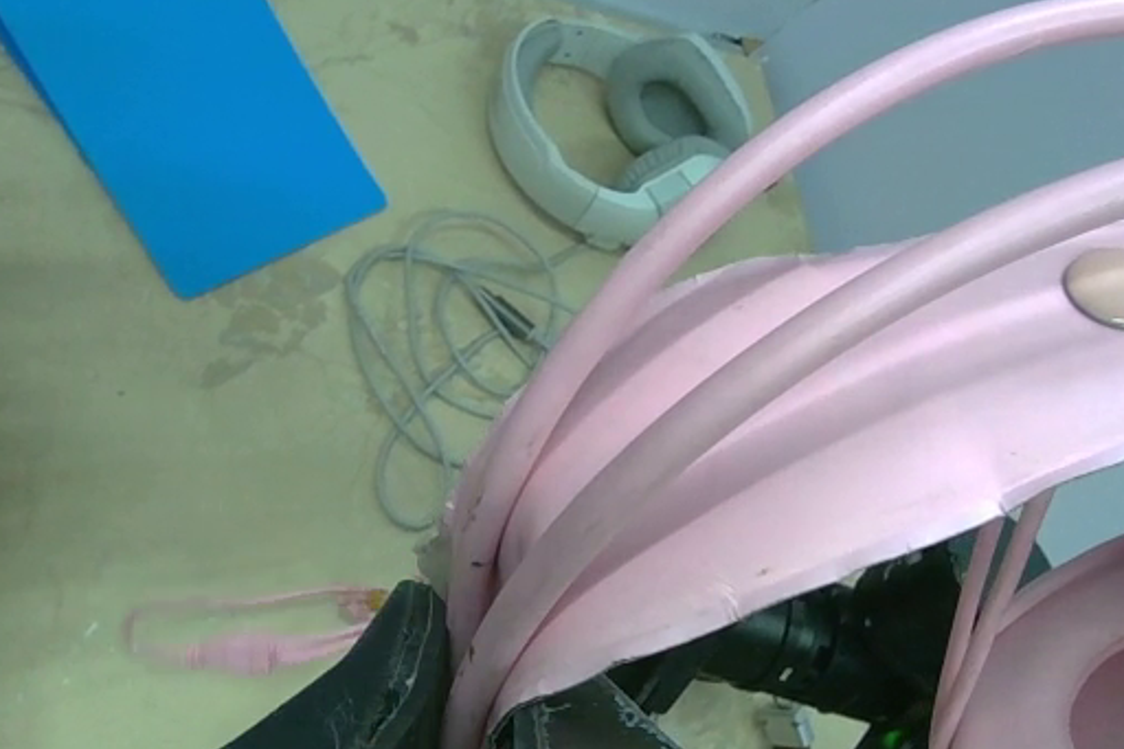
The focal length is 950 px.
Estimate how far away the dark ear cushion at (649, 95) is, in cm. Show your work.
Real size ≈ 9.5 cm
Edge pixels: (606, 98), (729, 91)
Size in pixels = √((729 - 606)² + (98 - 91)²) = 123 px
Distance from the camera = focal length × real size / size in pixels = 950 × 9.5 / 123 = 73.4 cm
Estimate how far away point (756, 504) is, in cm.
9.5
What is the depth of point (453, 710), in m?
0.10
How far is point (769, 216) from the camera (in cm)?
85.3
